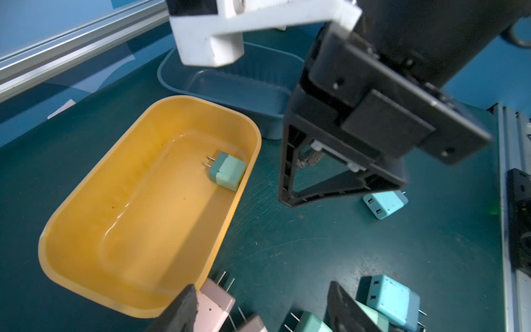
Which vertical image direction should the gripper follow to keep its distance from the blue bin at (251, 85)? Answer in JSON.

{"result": "down"}

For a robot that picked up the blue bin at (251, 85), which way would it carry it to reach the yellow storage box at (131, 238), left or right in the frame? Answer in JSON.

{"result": "left"}

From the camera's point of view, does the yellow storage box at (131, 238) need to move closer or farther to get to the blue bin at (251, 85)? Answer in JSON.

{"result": "farther"}

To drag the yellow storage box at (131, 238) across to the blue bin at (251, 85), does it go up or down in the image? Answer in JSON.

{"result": "up"}

